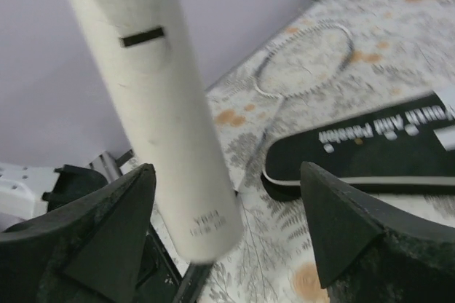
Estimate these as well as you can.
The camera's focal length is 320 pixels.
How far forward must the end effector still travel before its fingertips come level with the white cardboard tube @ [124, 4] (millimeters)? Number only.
81

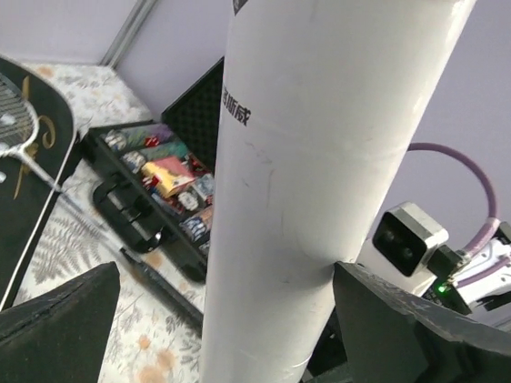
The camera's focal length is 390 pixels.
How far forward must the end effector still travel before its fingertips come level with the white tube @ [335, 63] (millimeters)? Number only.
14

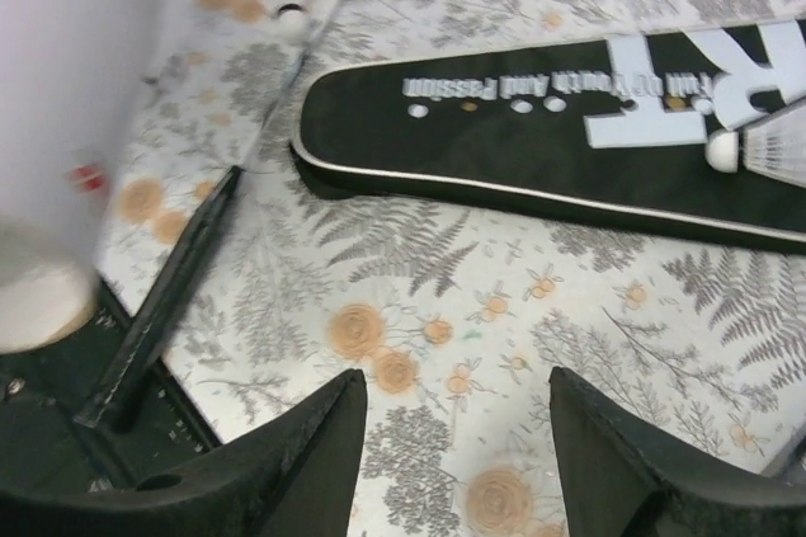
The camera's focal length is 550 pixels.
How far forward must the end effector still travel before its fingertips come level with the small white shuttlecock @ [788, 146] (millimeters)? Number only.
214

